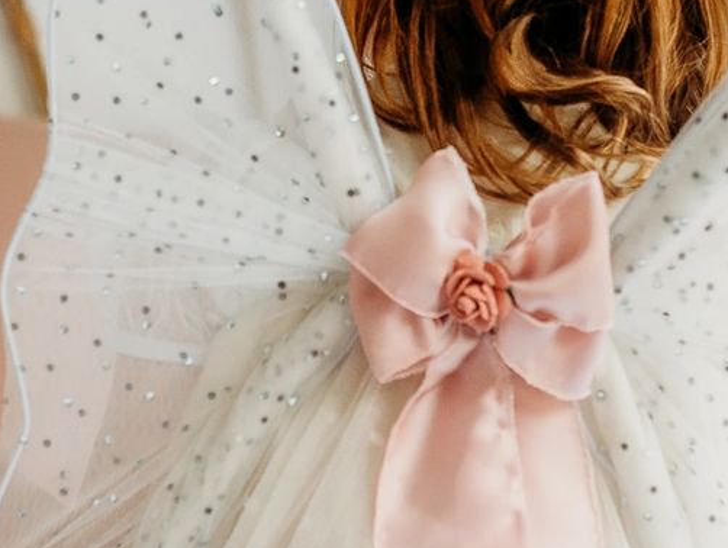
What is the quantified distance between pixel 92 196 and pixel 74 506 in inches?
5.6

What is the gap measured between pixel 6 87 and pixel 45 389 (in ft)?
4.61

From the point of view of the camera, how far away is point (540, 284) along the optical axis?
0.72 meters

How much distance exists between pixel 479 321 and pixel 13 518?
226mm

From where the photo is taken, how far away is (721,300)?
0.77 metres

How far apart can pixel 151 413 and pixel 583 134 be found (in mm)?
263

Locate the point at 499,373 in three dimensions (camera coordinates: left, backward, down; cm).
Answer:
(-6, -74, 4)

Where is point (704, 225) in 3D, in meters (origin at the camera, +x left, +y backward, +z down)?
(-0.15, -0.75, -0.02)

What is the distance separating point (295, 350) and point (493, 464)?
0.33ft

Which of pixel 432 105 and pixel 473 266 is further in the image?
pixel 432 105

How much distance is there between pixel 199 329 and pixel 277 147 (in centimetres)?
9

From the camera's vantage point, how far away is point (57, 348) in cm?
75

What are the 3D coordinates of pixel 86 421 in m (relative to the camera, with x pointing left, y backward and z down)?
(0.12, -0.76, 0.07)

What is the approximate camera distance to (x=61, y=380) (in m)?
0.75

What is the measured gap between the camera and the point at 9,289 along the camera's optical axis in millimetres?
738

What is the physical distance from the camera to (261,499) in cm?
73

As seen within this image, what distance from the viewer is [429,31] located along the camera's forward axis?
0.85 metres

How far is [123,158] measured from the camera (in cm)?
74

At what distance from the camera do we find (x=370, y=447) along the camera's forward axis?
0.74 m
